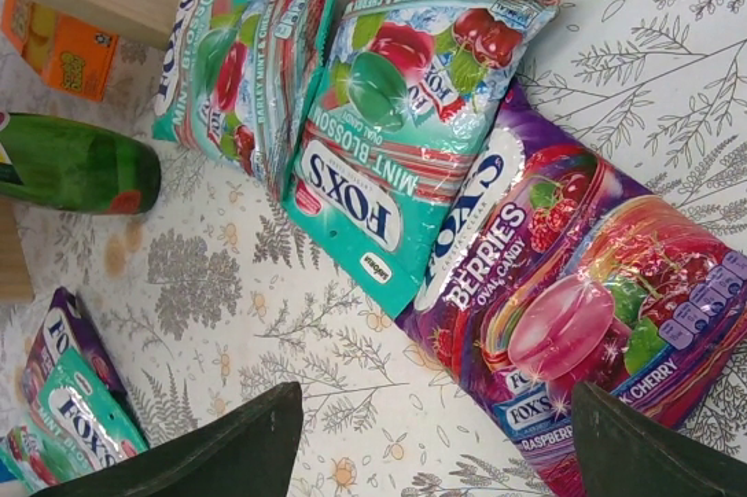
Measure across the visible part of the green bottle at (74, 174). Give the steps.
Real size ~ 6.4 cm
Edge pixels: (68, 209), (85, 124)
Size in the image = sqrt((85 - 68)**2 + (209 - 124)**2) = 87 px
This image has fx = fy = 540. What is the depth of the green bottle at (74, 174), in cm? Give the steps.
Distance from the camera = focal length * real size / size in the image = 540 * 6.4 / 87 = 39.7 cm
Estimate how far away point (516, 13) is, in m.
0.227
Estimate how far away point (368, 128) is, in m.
0.275
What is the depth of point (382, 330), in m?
0.314
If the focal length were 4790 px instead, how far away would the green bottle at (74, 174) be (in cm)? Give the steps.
Distance from the camera = focal length * real size / size in the image = 4790 * 6.4 / 87 = 352.4 cm
